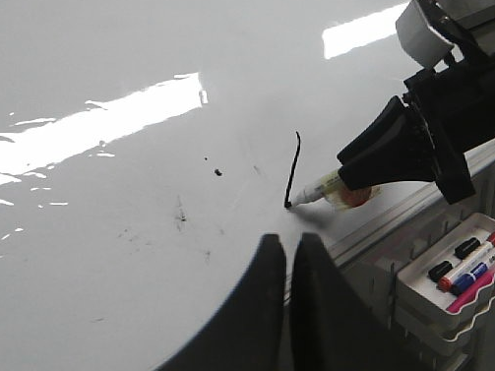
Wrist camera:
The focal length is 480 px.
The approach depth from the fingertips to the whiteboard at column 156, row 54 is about 34.6 cm.
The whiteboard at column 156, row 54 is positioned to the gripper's left.
